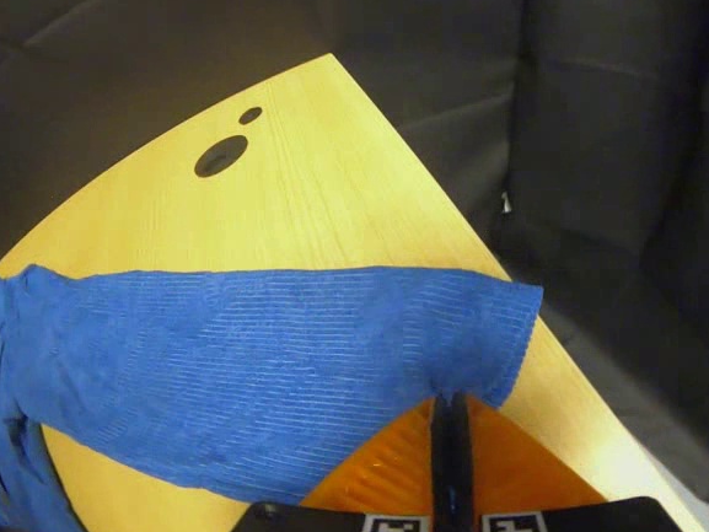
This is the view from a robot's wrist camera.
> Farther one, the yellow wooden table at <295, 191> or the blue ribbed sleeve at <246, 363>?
yellow wooden table
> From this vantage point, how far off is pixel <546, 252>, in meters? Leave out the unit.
0.667
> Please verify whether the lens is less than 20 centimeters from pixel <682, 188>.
nope
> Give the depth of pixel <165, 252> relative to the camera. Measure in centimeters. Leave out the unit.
29.4
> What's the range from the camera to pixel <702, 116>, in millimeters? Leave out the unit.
279
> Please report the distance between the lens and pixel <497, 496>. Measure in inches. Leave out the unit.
3.0
